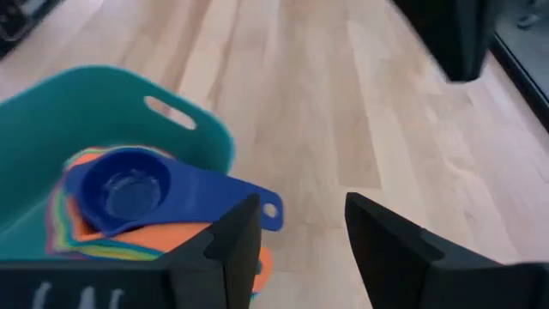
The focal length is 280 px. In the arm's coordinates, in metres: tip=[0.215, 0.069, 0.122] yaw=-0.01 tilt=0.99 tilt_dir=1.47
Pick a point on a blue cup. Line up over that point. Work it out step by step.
Blue cup: at (121, 189)
Spot straight below the gripper: (262, 279)
Gap right in the image ≈ -0.102 m
Gap up in the image ≈ 0.039 m
Image right, in the arm's axes = (cos(yaw), sin(yaw)) = (cos(-0.01), sin(-0.01)) = (1.000, -0.010)
Image up, in the arm's axes = (-sin(yaw), cos(yaw)) = (0.010, 1.000)
Move = gap right × image right + gap up × image up = -0.102 × (1.000, -0.010) + 0.039 × (0.010, 1.000) = (-0.102, 0.040) m
Goal = tip + move = (0.215, 0.069) + (-0.102, 0.040) = (0.113, 0.109) m
Length of the move = √((-0.102)² + 0.040²) = 0.110 m
Lined up to begin with (within 0.02 m)? 0.110 ≥ 0.02, so no
